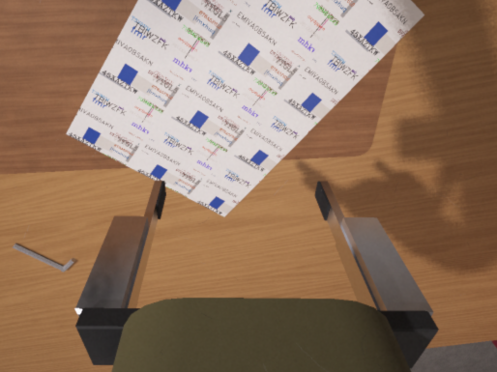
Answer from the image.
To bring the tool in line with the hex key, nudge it left.
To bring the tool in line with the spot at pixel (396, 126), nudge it right.
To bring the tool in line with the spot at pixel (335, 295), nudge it right.
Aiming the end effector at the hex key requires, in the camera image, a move down.
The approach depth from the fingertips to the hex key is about 153 millimetres.
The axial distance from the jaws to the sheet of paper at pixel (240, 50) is 166 millimetres.
